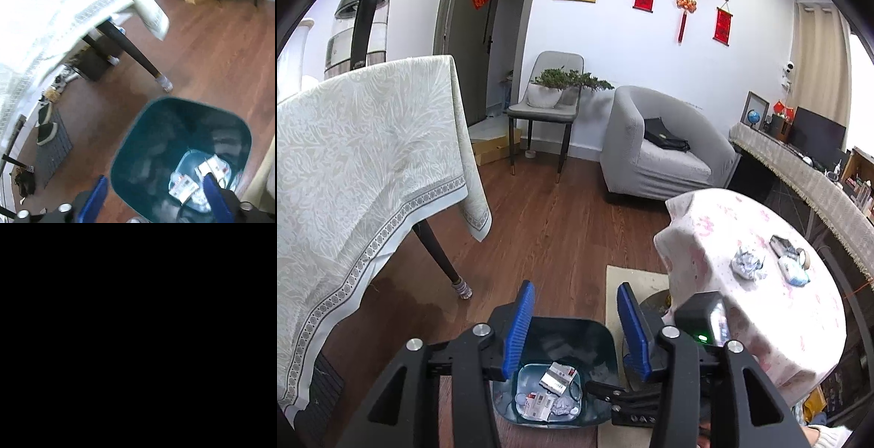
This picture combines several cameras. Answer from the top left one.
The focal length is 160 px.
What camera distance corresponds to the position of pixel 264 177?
33.5 cm

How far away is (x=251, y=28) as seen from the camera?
677 mm

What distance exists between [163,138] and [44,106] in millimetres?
1359

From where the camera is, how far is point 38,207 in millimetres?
787

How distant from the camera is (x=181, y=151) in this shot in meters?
0.497

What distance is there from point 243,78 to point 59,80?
1.452 m

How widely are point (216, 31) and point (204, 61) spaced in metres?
0.295

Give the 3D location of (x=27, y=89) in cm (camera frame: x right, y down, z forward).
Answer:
(-26.6, -6.1, 31.4)

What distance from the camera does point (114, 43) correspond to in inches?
41.47

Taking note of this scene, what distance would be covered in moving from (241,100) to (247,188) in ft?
1.088

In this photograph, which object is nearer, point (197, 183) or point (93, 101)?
point (197, 183)

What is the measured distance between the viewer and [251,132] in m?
0.198

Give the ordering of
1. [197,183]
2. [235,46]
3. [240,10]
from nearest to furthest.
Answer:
1. [197,183]
2. [235,46]
3. [240,10]

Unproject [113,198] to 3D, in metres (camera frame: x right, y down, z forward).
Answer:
(-0.105, 0.348, 0.566)

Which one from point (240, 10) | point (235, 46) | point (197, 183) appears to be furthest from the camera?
point (240, 10)

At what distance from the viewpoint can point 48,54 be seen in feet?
1.038

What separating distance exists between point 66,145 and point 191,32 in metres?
1.068

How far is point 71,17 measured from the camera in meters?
0.316

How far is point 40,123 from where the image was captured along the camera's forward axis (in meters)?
1.200

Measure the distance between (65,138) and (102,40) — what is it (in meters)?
0.681

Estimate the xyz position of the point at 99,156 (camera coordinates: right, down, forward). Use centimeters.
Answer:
(-18.6, 20.8, 72.4)

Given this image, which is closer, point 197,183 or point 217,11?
point 197,183

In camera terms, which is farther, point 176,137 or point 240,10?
point 240,10
